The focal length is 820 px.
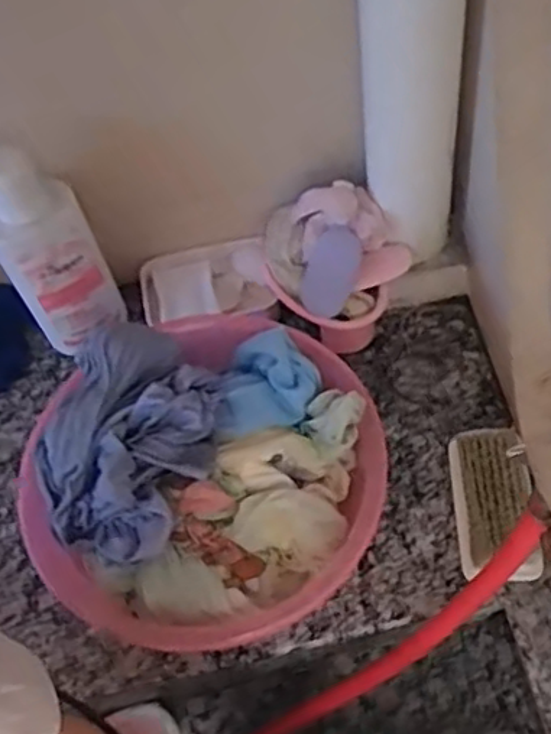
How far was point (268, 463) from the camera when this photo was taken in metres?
0.633

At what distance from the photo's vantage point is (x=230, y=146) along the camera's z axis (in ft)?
2.566

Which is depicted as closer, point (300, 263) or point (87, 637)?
point (87, 637)

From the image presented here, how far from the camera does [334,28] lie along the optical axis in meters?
0.698

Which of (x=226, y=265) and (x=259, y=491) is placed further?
(x=226, y=265)

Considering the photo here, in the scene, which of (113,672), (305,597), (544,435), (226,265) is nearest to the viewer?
(544,435)

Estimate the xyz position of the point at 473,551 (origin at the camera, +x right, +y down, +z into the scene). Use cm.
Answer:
(16.4, 15.2, 65.3)

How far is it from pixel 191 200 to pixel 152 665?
434 mm

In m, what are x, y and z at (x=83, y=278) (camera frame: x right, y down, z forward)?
(-0.168, -0.076, 0.761)

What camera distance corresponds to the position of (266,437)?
25.23 inches

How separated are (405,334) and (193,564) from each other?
329 millimetres

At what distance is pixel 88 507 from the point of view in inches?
24.59

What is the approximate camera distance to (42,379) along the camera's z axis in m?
0.820

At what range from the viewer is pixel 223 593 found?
1.933 ft

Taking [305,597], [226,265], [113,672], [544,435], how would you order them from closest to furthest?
[544,435]
[305,597]
[113,672]
[226,265]

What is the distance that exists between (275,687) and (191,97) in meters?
0.544

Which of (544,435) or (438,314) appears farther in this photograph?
(438,314)

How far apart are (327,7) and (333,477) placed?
1.202 feet

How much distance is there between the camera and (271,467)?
24.92 inches

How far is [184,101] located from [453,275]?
28.2cm

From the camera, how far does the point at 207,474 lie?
24.13 inches

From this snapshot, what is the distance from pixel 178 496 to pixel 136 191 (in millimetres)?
318

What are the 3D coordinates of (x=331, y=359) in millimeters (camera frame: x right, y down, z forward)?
(46, -5, 671)
